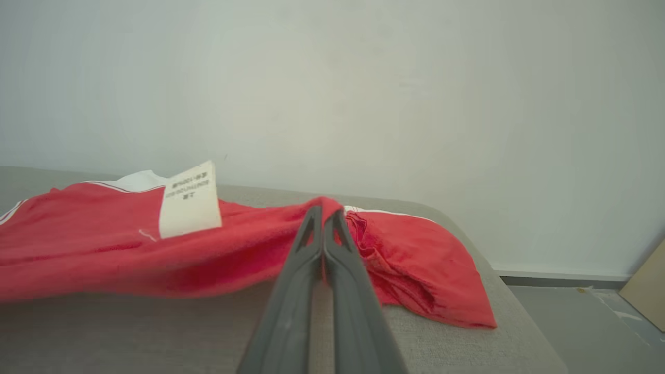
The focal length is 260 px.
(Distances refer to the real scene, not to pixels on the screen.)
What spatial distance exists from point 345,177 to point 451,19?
1.243 feet

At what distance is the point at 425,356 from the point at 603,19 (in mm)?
748

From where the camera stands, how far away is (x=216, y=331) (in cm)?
20.9

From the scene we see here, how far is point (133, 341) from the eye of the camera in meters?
0.19

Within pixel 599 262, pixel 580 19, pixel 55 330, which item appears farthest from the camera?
pixel 599 262

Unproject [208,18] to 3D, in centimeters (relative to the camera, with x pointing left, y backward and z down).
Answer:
(23.8, -47.9, -36.0)

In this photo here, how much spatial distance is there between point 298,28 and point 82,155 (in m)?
0.58

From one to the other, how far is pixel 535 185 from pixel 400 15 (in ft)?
1.69

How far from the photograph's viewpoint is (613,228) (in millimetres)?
696

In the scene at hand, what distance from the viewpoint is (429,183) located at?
24.76 inches

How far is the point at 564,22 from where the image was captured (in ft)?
1.59

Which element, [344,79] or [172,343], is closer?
[172,343]

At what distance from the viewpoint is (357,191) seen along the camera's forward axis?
2.083 feet

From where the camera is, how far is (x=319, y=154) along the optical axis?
1.955ft

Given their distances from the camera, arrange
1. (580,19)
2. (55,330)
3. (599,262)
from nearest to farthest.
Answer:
(55,330)
(580,19)
(599,262)

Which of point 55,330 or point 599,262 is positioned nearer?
point 55,330

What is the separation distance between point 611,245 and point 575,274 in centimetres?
12.6

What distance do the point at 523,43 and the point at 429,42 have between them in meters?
0.20

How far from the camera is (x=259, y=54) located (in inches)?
19.97

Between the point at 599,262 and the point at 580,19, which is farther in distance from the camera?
the point at 599,262

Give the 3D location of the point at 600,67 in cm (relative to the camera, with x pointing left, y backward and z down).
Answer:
(-57.9, -51.9, -30.2)

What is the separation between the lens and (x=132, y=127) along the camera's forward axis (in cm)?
56.6

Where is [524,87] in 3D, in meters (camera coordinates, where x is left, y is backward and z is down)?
(-0.415, -0.539, -0.258)
